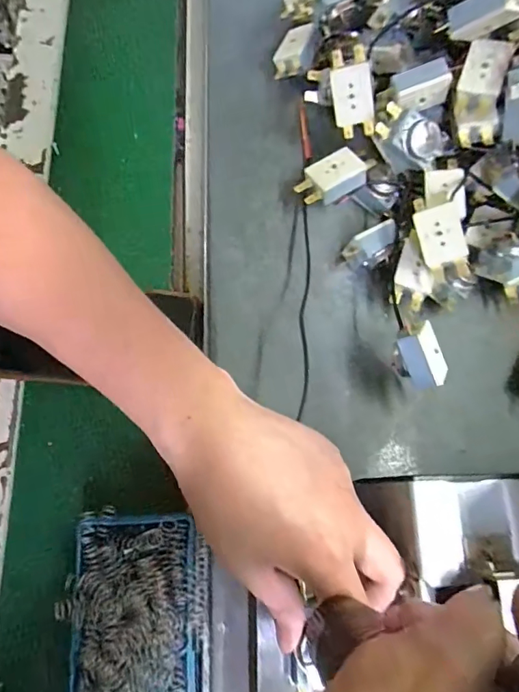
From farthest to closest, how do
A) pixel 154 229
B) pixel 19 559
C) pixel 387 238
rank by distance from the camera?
pixel 154 229, pixel 387 238, pixel 19 559

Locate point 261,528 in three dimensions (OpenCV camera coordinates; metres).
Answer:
(0.001, 0.082, 0.214)

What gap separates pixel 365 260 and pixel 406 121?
0.099 metres

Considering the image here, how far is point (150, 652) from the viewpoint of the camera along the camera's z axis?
271 millimetres

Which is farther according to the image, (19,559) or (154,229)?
(154,229)

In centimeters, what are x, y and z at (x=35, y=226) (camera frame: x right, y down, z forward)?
(-12.0, -6.4, 24.8)

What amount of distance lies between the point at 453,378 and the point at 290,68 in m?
0.285

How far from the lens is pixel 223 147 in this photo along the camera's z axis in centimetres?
39.7

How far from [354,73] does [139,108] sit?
7.94 inches

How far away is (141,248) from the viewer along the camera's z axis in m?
0.412

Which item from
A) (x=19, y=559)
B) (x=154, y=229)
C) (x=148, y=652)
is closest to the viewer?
(x=148, y=652)

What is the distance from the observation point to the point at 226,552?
0.745ft

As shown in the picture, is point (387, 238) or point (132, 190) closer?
point (387, 238)

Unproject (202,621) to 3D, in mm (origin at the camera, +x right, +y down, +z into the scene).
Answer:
(-33, 161, 278)

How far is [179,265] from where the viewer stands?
373mm

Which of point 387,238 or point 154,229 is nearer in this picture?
point 387,238

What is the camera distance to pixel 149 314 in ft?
0.817

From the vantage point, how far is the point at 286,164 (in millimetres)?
379

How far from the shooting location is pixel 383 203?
1.214ft

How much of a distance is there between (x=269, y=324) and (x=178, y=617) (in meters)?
0.194

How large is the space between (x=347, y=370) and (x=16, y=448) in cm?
23.4

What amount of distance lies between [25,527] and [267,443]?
192mm

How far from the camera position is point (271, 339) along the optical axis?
1.113 feet
